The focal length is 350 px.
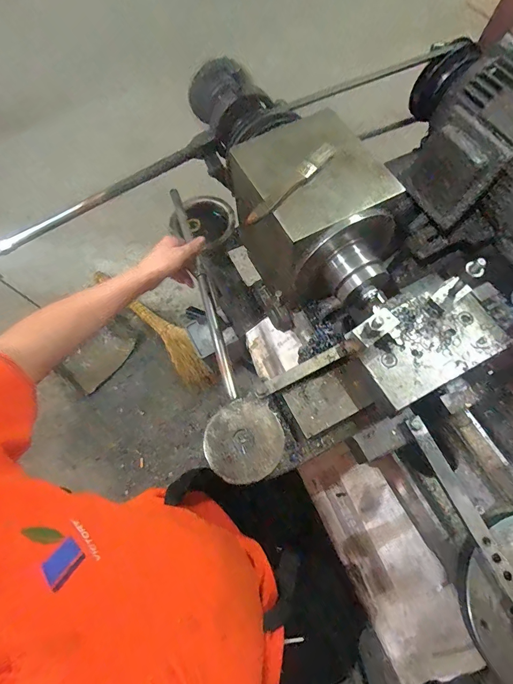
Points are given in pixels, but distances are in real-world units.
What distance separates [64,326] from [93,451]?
3.432ft

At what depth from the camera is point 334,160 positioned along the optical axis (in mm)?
434

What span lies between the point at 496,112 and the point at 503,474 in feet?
1.667

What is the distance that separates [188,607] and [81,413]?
1288mm

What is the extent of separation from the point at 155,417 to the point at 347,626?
3.299 feet

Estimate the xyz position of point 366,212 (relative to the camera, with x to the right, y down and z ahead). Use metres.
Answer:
(0.127, -0.151, 0.405)

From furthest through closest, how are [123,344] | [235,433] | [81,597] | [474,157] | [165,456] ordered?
[123,344], [165,456], [474,157], [235,433], [81,597]

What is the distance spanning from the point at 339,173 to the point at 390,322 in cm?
19.4

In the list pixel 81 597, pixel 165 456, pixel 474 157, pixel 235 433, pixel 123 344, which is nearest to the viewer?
pixel 81 597

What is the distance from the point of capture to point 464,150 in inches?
19.88

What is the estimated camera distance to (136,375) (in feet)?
4.745

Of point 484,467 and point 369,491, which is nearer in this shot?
point 484,467

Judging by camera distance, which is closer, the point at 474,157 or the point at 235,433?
the point at 235,433

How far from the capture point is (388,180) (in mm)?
434

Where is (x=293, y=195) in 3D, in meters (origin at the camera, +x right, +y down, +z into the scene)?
(0.044, -0.176, 0.418)

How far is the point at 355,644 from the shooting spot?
543mm

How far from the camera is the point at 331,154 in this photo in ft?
1.430

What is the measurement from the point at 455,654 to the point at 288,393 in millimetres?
400

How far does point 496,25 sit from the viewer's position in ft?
2.216

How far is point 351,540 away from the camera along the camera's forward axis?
536 millimetres

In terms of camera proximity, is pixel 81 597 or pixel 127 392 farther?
pixel 127 392

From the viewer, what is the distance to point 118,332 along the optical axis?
150.1 cm

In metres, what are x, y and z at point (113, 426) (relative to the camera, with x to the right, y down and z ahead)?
(-0.563, 0.333, 1.374)
